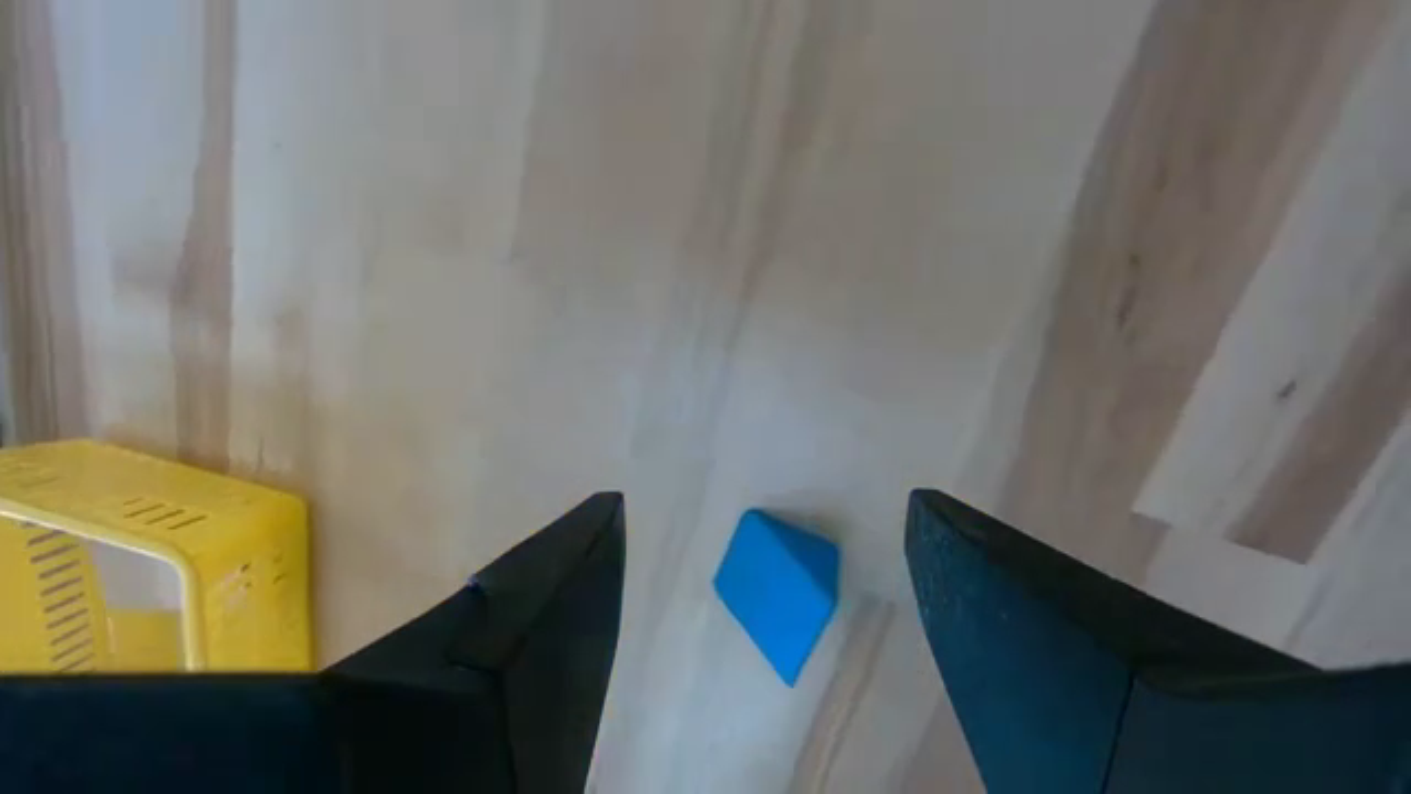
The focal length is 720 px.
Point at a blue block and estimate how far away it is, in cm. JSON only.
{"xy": [777, 594], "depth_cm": 19.3}
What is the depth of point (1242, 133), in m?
0.15
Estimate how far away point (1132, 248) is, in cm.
16.5
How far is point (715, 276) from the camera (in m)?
0.19
